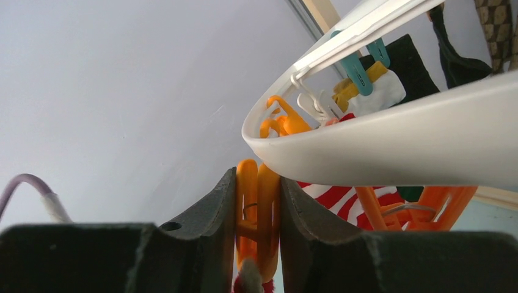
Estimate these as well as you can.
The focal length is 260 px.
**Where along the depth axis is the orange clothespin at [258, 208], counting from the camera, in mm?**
127

